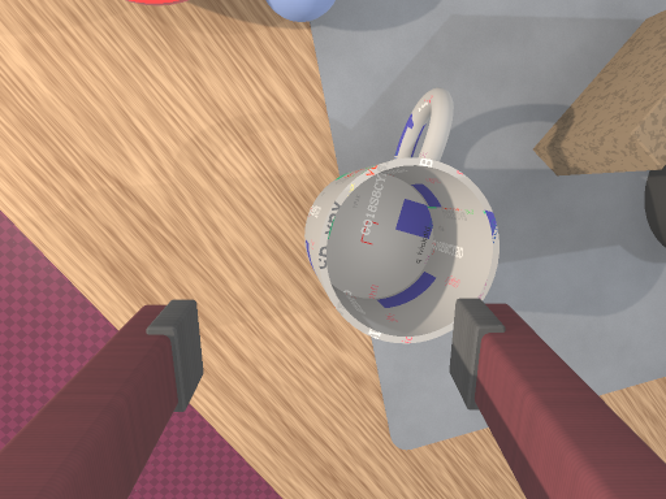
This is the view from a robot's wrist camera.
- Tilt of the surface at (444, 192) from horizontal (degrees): 90 degrees
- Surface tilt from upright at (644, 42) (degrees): 0 degrees
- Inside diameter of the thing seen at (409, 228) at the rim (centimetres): 8 cm
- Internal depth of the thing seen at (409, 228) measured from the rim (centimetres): 7 cm
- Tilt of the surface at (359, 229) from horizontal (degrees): 0 degrees
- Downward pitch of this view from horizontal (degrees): 79 degrees
